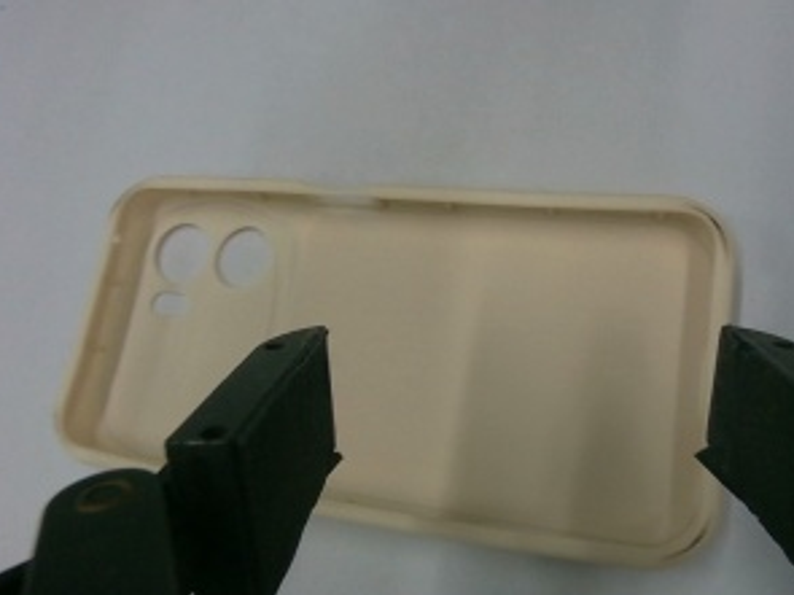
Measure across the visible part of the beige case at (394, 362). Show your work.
True size ≈ 8.6 cm
Edge pixels: (382, 523), (408, 191)
Size in pixels = √((408 - 382)² + (523 - 191)²) = 333 px
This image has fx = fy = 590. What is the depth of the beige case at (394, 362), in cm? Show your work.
Distance = focal length × true size / size in pixels = 590 × 8.6 / 333 = 15.2 cm
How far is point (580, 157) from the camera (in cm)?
15.3
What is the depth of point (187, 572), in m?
0.07
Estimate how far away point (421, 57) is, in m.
0.17
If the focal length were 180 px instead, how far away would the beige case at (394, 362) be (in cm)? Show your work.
Distance = focal length × true size / size in pixels = 180 × 8.6 / 333 = 4.6 cm
